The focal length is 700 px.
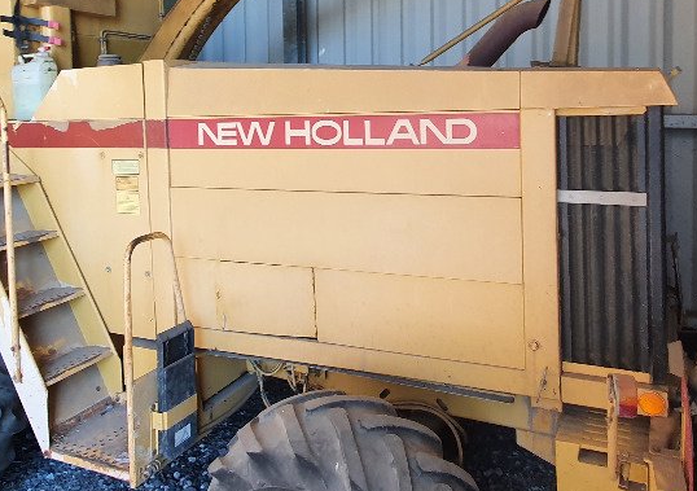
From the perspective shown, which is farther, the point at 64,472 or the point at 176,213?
the point at 64,472

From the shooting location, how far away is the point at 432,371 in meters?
2.37

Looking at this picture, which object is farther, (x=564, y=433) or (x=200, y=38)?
(x=200, y=38)

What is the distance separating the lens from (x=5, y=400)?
324 cm

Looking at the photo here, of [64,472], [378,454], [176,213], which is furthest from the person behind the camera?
[64,472]

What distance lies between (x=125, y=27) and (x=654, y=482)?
3.61m

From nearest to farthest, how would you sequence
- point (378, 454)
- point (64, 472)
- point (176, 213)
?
1. point (378, 454)
2. point (176, 213)
3. point (64, 472)

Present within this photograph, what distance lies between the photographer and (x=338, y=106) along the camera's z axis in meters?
2.43

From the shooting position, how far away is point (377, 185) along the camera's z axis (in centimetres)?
240

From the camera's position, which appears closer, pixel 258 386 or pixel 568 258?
pixel 568 258

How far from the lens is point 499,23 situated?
2836 mm

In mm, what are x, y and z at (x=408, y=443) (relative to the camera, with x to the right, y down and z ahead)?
(191, 598, 2107)

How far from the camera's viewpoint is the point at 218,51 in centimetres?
723

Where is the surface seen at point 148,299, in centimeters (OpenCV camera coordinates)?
(-79, 22, 301)

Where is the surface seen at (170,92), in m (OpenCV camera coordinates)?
(-0.65, -0.58, 2.80)

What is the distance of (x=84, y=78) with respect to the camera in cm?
301

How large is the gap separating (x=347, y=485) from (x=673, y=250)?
2.08 meters

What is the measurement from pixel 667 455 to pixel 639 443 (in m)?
0.10

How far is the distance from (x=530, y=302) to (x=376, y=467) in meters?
0.69

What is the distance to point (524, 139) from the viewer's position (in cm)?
213

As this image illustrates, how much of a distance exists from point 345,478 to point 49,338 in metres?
1.74

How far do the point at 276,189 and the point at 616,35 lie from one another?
3303mm

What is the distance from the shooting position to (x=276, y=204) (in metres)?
2.62
